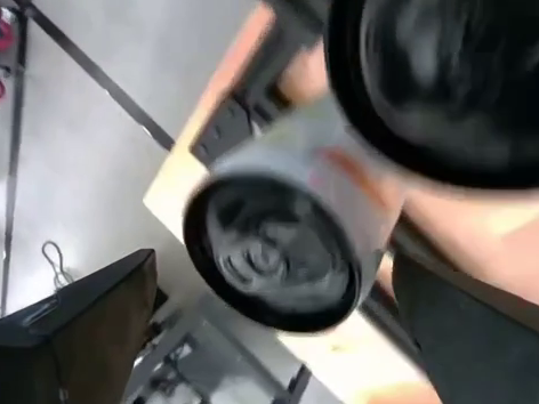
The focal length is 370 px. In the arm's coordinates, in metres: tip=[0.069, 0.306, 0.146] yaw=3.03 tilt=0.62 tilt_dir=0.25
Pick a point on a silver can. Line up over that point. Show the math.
Silver can: pixel (276, 249)
Going straight down, the gripper lands at: (279, 262)
Gap right in the picture ≈ -0.001 m
Gap up in the picture ≈ 0.004 m
Picture right, in the arm's axes = (cos(yaw), sin(yaw)) = (cos(3.03), sin(3.03)) = (-0.994, 0.111)
Picture up, in the arm's axes = (-sin(yaw), cos(yaw)) = (-0.111, -0.994)
Move = gap right × picture right + gap up × picture up = -0.001 × (-0.994, 0.111) + 0.004 × (-0.111, -0.994) = (0.001, -0.004) m
Target = tip + move = (0.069, 0.306) + (0.001, -0.004) = (0.070, 0.302) m
Distance to move = √(0.001² + (-0.004)²) = 0.004 m
Lined up to begin with (within 0.02 m)? 0.004 < 0.02, so yes
